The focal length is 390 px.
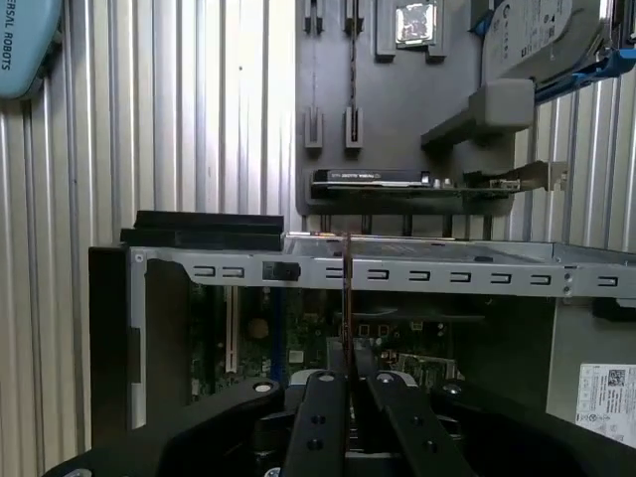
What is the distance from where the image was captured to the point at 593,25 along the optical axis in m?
0.226

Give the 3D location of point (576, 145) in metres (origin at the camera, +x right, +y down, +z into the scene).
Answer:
(0.249, -0.094, 0.375)

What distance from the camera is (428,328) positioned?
0.371m

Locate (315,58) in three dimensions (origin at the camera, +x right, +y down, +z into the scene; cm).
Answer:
(-0.3, -16.7, 35.3)

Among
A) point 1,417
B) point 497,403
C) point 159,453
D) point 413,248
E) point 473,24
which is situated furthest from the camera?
point 1,417

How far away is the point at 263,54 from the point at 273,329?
25.5 cm

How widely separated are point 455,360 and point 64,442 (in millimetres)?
389

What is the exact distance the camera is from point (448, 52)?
0.348 metres

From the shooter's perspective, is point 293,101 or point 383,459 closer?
point 383,459

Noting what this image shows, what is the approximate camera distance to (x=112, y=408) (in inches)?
8.37

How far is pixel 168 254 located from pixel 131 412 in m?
0.092

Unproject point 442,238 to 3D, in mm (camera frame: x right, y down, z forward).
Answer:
(119, -5, 378)

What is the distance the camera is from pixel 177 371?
341 mm

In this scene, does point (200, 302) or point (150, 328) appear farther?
point (200, 302)

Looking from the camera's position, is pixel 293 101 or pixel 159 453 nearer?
pixel 159 453

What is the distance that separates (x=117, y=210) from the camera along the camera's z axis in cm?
36.9

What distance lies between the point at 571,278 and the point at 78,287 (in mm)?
402

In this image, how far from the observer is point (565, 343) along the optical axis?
9.01 inches

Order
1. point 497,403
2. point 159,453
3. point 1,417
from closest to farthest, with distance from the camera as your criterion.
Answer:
point 159,453 → point 497,403 → point 1,417

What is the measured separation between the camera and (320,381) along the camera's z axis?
11.9 centimetres

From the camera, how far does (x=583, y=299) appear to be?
0.226 m

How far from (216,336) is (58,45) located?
0.302 m

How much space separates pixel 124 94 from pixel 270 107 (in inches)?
5.32
